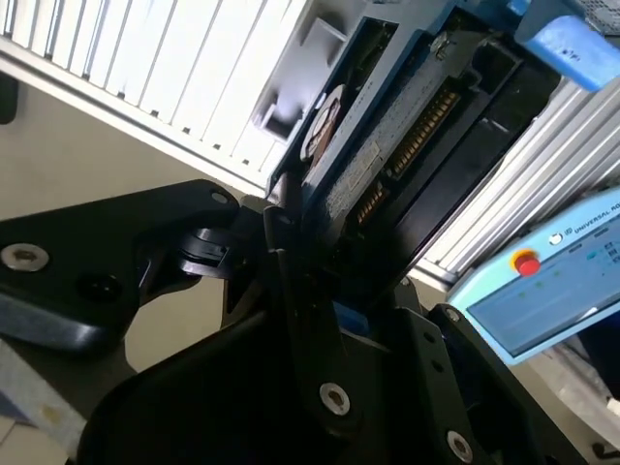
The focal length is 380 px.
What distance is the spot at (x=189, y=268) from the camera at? 9.9 cm.
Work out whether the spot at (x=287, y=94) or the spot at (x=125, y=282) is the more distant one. Looks like the spot at (x=287, y=94).
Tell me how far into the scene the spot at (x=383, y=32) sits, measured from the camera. Estimated at 14.1 cm.
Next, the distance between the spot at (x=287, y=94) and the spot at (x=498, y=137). About 38.1 cm, straight-line.
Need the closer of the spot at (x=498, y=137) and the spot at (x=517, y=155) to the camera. The spot at (x=498, y=137), it seems.
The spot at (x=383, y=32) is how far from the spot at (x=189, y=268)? Just about 11.0 cm.
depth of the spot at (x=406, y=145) Around 9.9 cm.
